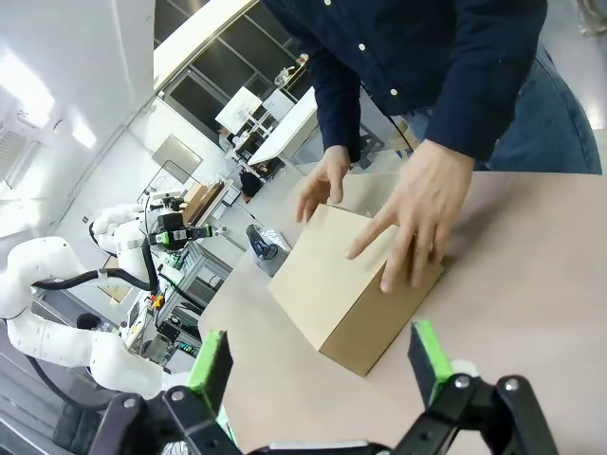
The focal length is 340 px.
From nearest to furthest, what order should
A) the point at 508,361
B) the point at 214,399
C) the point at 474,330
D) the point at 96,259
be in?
1. the point at 214,399
2. the point at 508,361
3. the point at 474,330
4. the point at 96,259

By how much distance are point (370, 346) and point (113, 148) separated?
618.5 cm

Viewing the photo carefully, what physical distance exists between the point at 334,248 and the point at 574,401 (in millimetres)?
378

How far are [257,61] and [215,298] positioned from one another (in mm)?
6151

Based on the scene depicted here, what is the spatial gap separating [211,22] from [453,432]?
688.4 centimetres

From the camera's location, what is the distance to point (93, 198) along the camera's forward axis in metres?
5.242

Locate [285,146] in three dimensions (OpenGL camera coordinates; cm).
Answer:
(-8.7, 45.2, -170.2)

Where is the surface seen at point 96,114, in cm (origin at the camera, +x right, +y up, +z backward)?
(-263.4, 154.1, -362.2)

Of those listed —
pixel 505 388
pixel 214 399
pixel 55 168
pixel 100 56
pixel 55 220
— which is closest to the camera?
pixel 505 388

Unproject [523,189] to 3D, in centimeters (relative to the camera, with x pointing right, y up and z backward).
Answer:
(29.4, 6.2, -39.1)

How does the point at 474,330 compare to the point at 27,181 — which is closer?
the point at 474,330

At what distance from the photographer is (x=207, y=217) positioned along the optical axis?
2216mm

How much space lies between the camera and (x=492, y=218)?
0.408 meters

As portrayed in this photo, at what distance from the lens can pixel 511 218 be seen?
0.383m

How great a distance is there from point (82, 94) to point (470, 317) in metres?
3.820

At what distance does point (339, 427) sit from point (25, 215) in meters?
4.582

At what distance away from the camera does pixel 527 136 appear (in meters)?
0.485

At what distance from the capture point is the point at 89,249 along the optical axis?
529.9 cm

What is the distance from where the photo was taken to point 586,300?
24.6cm

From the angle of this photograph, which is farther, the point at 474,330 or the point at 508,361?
the point at 474,330

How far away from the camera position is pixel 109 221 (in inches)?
76.26

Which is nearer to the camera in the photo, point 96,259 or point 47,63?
point 47,63

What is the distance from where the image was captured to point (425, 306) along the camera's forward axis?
0.417 metres
